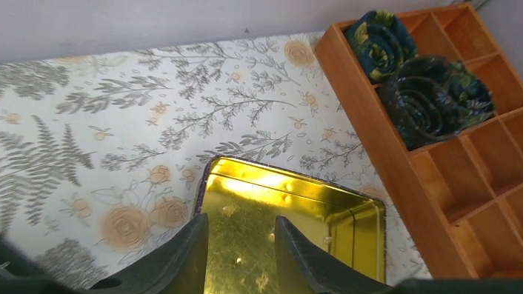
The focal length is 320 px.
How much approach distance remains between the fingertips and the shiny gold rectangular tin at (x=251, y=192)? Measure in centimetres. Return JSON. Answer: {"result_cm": 11}
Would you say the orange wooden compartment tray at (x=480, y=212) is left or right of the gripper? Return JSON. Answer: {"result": "right"}
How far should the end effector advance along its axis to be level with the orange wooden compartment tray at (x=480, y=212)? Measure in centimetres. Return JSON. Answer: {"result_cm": 13}
